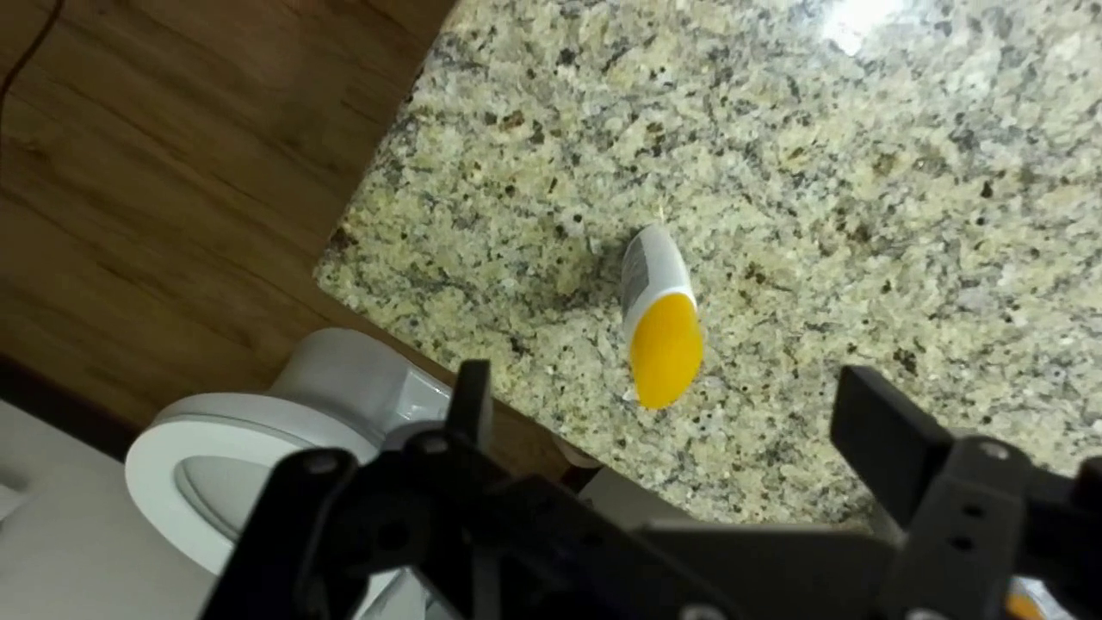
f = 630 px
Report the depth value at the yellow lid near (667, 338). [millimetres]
About 225 mm

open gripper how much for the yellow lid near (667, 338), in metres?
About 0.028 m

